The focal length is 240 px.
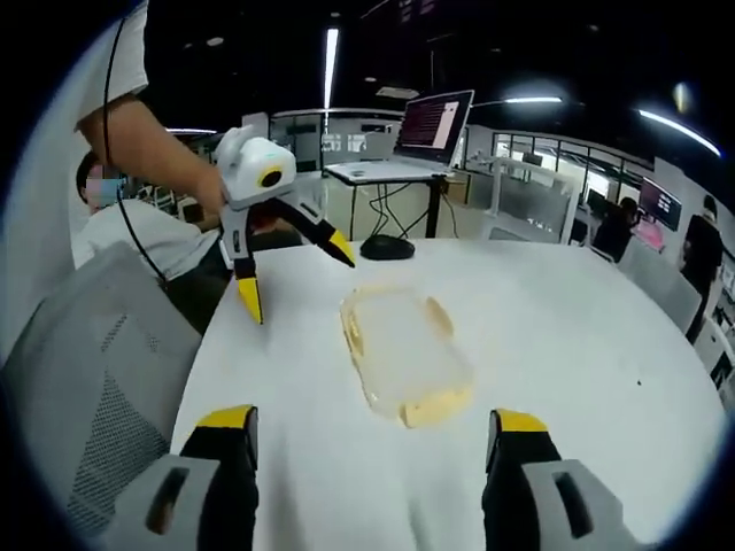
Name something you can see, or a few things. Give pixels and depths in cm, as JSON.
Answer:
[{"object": "unlabelled container", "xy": [404, 354], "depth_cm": 25.4}]

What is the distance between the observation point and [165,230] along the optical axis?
0.616 metres

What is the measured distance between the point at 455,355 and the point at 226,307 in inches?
12.39

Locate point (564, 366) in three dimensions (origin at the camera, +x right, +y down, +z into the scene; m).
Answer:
(0.251, 0.096, 0.223)

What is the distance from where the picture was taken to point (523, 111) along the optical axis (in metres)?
3.293

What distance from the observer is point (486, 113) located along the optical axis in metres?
4.011

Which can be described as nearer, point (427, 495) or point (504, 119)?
point (427, 495)

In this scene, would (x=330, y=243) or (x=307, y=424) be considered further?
(x=330, y=243)

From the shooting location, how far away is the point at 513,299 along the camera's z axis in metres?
0.349

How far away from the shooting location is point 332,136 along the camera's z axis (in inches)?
174.43

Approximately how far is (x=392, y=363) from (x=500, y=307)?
20.2 cm

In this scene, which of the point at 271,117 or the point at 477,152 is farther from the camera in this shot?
the point at 477,152

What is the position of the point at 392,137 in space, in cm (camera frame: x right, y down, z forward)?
(49.7, -329.6, 436.4)

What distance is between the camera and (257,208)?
0.257 m

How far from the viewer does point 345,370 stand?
234 mm

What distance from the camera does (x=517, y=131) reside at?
3.692m

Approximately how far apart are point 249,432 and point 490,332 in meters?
0.291

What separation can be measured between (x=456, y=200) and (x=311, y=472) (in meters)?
5.402
